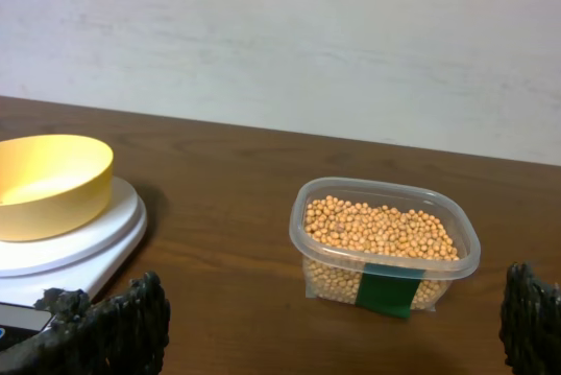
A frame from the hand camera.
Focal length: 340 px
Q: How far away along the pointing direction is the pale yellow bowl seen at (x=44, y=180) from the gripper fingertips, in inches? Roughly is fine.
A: 9 inches more.
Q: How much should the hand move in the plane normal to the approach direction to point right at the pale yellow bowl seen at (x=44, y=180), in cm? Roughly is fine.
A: You'd move 27 centimeters to the left and 6 centimeters down.
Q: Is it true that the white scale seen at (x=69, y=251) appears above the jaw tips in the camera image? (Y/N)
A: Y.
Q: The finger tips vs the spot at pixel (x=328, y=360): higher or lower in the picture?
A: In the picture, the finger tips appear higher than the spot at pixel (x=328, y=360).
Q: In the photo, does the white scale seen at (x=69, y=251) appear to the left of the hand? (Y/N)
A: Y
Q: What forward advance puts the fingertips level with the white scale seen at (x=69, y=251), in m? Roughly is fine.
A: About 0.15 meters.
